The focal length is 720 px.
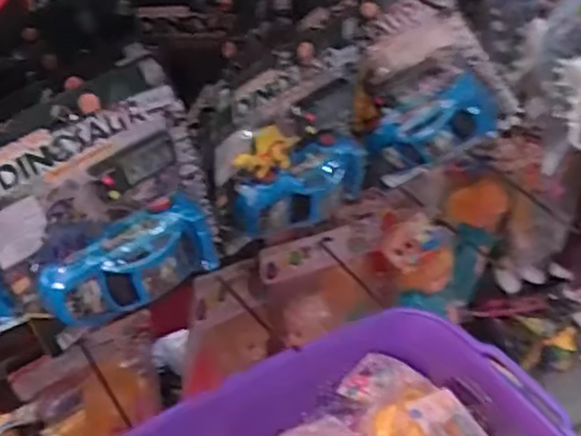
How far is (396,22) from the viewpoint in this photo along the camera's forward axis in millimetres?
765

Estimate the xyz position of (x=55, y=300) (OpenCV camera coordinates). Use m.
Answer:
(-0.201, 0.070, 0.609)

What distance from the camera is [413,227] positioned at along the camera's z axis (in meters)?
1.027

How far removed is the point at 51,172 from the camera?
23.12 inches

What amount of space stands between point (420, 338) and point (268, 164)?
0.230m

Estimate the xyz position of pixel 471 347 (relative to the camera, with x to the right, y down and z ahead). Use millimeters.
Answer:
(173, 124, 698)

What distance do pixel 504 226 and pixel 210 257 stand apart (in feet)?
2.576

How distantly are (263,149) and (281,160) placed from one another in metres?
0.023

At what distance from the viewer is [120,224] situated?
0.625 meters

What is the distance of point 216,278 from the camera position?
3.171 ft

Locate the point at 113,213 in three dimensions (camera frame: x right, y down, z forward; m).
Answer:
(-0.155, -0.004, 0.626)

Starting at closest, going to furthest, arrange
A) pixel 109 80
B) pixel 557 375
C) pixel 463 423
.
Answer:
1. pixel 109 80
2. pixel 463 423
3. pixel 557 375

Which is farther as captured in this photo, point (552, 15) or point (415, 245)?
point (415, 245)

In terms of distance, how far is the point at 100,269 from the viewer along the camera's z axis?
604 millimetres

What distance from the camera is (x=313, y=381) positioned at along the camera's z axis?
0.738 m

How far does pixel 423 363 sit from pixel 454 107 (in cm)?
27.1

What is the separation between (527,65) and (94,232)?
540mm

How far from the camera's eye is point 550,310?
62.61 inches

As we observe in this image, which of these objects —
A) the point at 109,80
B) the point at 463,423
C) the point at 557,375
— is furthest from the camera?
the point at 557,375

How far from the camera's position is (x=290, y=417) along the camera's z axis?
2.409ft

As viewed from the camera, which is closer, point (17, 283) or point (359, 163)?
point (17, 283)

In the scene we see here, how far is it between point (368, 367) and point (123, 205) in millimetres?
308
